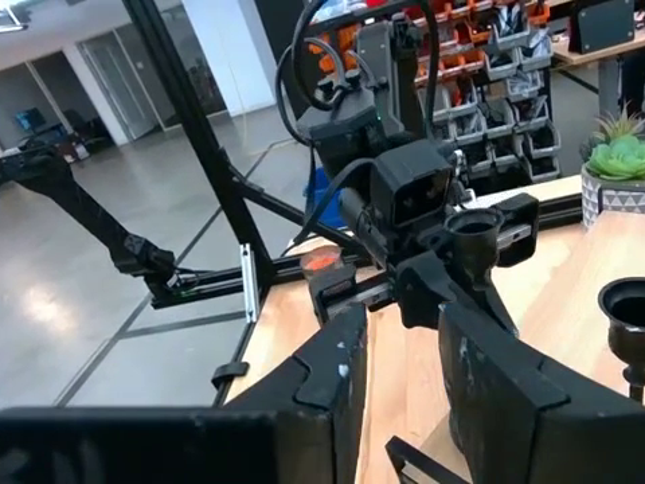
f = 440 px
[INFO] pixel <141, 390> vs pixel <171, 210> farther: pixel <171, 210>
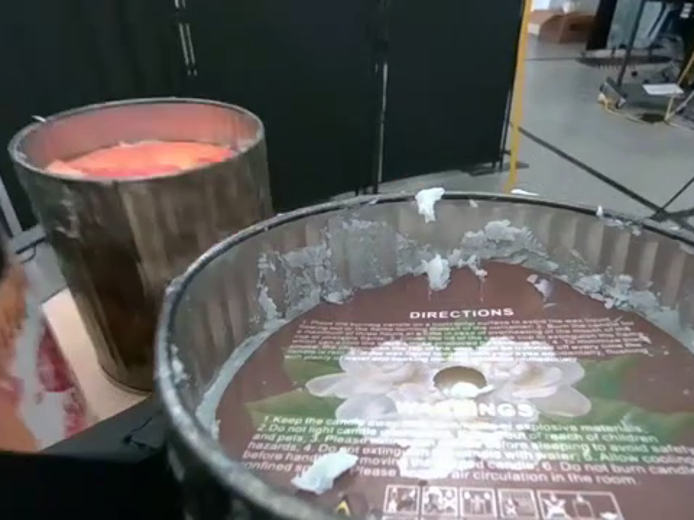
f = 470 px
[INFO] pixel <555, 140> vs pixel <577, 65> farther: pixel <577, 65>
